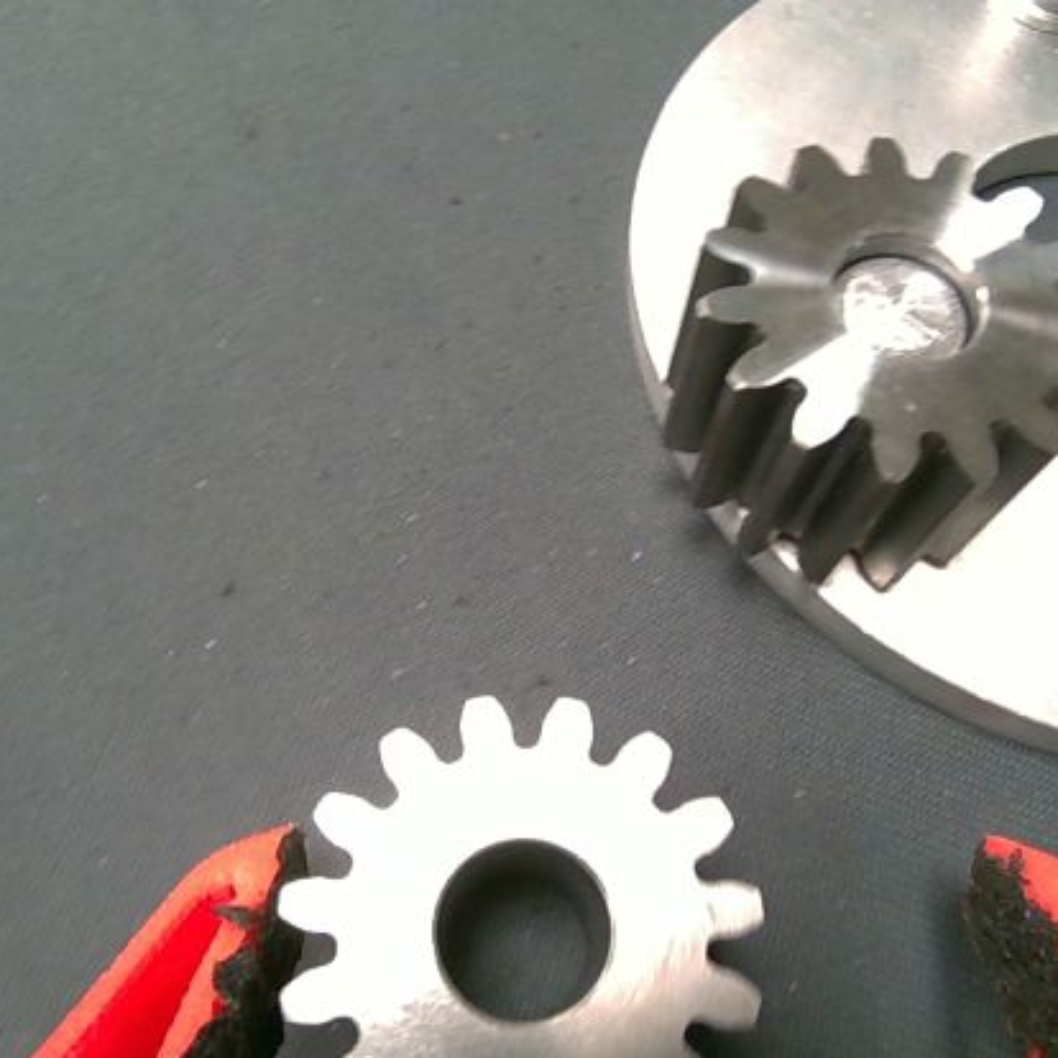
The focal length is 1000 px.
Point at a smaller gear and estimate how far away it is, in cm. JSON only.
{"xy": [880, 369], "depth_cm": 9.7}
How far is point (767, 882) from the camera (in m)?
0.115
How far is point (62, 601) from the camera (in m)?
0.123
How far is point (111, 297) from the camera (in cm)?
13.8
